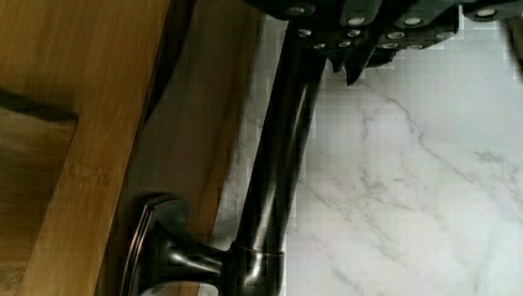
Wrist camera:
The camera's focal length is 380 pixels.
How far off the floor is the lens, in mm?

248 mm

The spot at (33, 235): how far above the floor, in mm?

138 mm

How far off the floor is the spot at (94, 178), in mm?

136 mm

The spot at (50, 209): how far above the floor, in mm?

137 mm

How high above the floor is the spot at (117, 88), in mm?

137 mm

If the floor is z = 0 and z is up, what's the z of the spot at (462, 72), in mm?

0 mm

